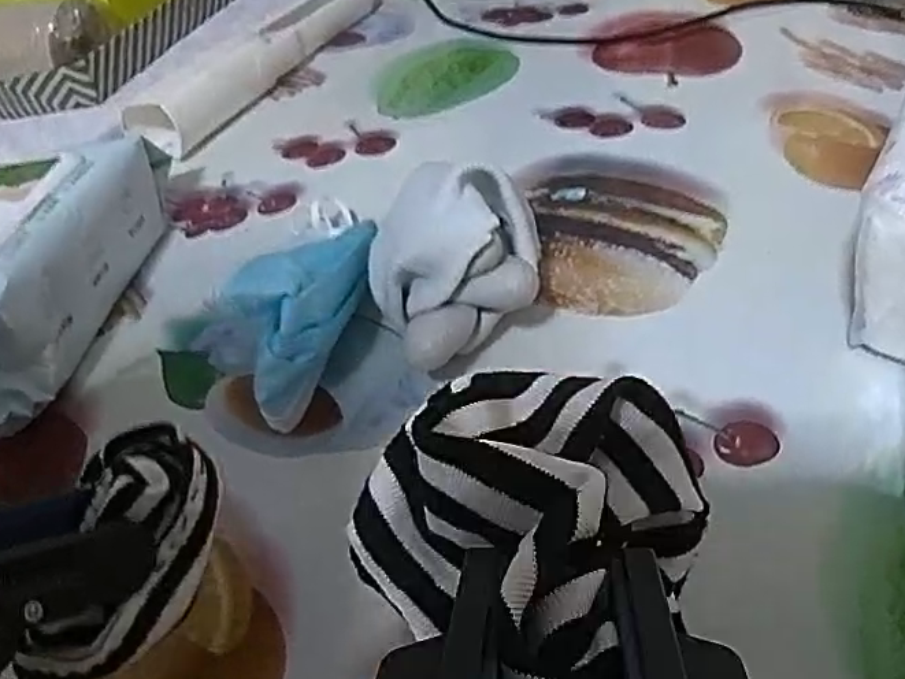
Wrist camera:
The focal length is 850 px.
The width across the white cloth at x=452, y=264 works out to 0.059 meters.
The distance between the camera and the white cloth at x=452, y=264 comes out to 0.256 meters.
